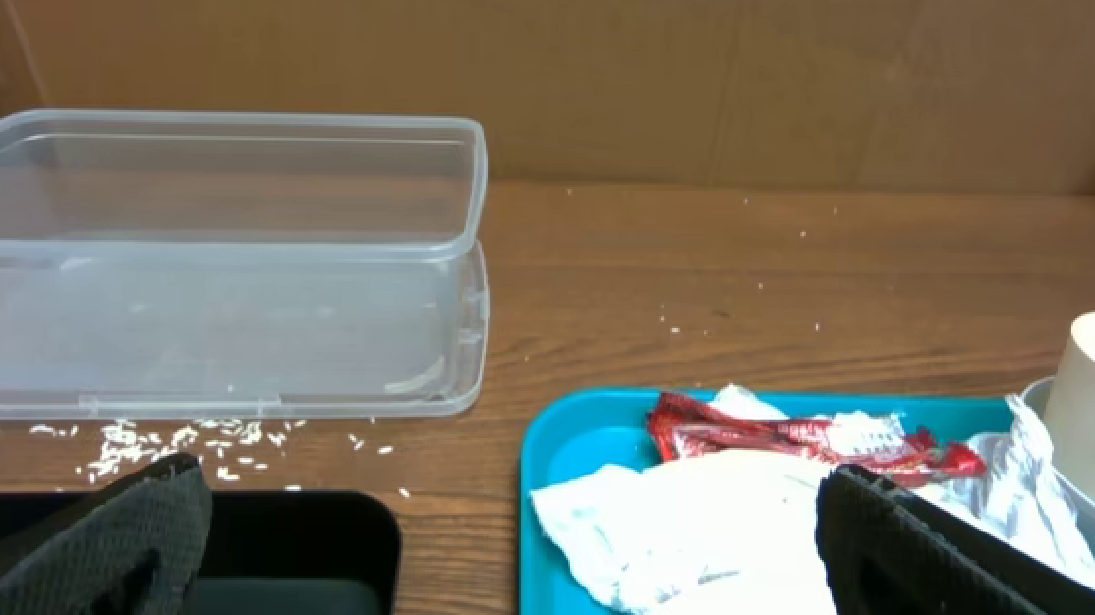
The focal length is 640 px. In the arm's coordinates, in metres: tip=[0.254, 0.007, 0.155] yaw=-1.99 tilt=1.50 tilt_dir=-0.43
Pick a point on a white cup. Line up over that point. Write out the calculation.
White cup: pixel (1094, 411)
Going straight down, the gripper lands: below the picture
Error right in the picture: about 0.231 m
Error up in the picture: about 0.120 m
Picture right, in the arm's axes = (cos(yaw), sin(yaw)) = (cos(-1.99), sin(-1.99)) = (-0.407, -0.913)
Picture up, in the arm's axes = (-sin(yaw), cos(yaw)) = (0.913, -0.407)
Move = error right * picture right + error up * picture up = 0.231 * (-0.407, -0.913) + 0.120 * (0.913, -0.407) = (0.016, -0.260) m
New position = tip + move = (0.254, 0.007) + (0.016, -0.260) = (0.270, -0.253) m
Distance to move = sqrt(0.016^2 + (-0.260)^2) = 0.260 m
Lined up before the move (within 0.02 m)? 0.260 >= 0.02, so no
